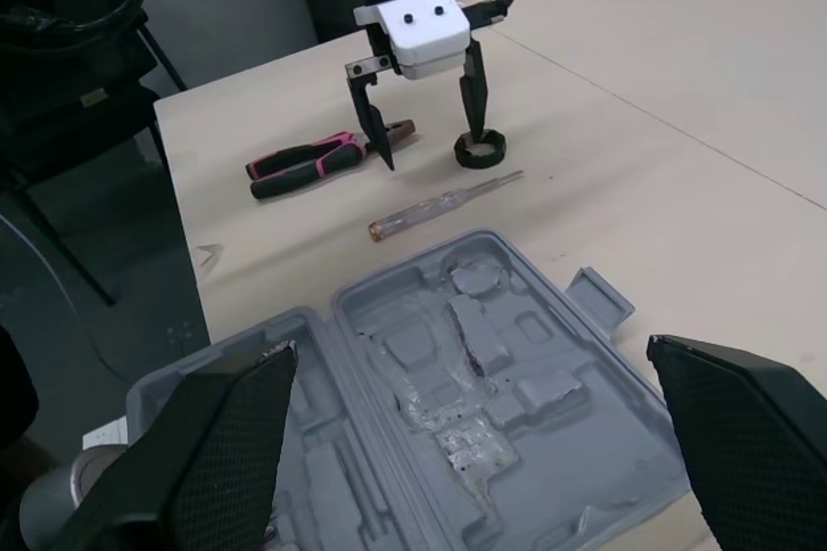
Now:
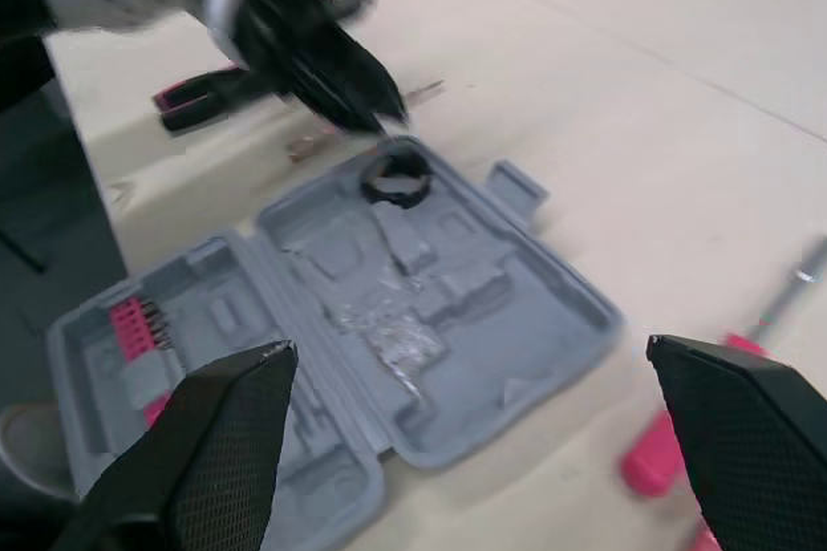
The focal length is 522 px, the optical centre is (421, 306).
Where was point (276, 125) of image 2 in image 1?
[364, 206]
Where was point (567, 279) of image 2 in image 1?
[650, 400]
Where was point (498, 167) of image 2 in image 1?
[582, 274]
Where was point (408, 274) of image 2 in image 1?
[483, 374]
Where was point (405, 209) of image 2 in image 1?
[484, 304]
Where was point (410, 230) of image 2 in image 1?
[488, 327]
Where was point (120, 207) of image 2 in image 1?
[206, 270]
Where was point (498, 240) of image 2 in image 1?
[578, 349]
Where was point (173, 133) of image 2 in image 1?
[261, 201]
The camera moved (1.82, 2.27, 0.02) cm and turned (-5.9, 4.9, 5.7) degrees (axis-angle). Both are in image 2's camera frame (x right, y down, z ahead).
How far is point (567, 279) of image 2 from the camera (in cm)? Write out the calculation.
In image 1: (650, 400)
Lens distortion: small
Without the rotation = (650, 400) rotated by (5.9, -4.9, -5.7) degrees = (602, 323)
Parallax in y = 323 - 279 = 44 px
Pixels from centre = 323 - 306 = 17 px
Depth = (focal length × move down - pixels from centre × move ahead) / parallax = (522 × 2.27 - 17 × 0.02) / 44 = (1184.94 - 0.34) / 44 = 1184.6 / 44 = 26.9 cm
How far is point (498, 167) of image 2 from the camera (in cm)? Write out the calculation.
In image 1: (582, 274)
Lens distortion: small
Without the rotation = (582, 274) rotated by (5.9, -4.9, -5.7) degrees = (529, 207)
Parallax in y = 207 - 167 = 40 px
Pixels from centre = 207 - 306 = -99 px
Depth = (focal length × move down - pixels from centre × move ahead) / parallax = (522 × 2.27 - (-99) × 0.02) / 40 = (1184.94 - (-1.98)) / 40 = 1186.92 / 40 = 29.7 cm
